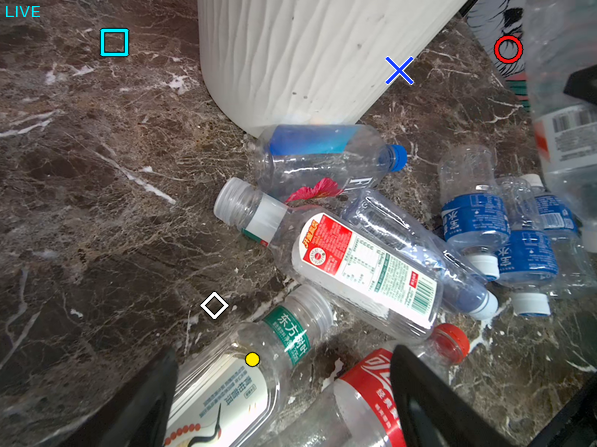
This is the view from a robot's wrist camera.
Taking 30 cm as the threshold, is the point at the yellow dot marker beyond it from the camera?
no
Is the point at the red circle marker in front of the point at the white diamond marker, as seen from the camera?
no
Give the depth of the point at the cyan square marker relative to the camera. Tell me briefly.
Approximately 26.5 cm.
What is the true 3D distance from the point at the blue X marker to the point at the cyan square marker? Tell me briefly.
roughly 30.8 cm
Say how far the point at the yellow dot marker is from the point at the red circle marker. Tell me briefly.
87.0 cm
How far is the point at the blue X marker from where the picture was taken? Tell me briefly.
Its depth is about 23.7 cm.
